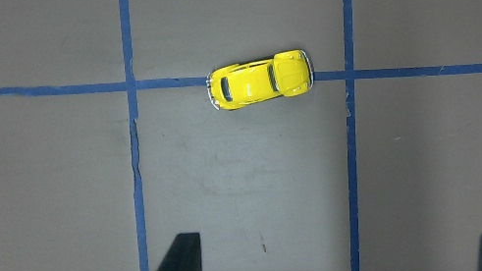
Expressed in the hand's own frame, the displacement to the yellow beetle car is 8 centimetres to the left, 2 centimetres up and 32 centimetres forward.
